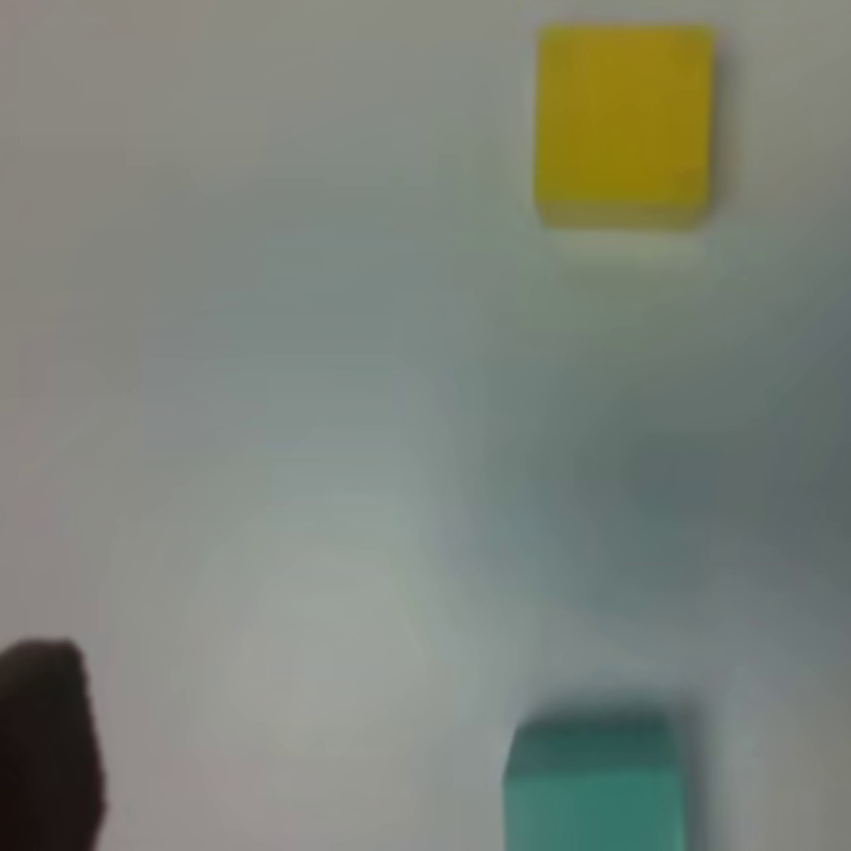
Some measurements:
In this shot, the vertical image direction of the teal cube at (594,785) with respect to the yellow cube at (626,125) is down.
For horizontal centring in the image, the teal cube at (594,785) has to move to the left.
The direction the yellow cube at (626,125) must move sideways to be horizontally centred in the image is left.
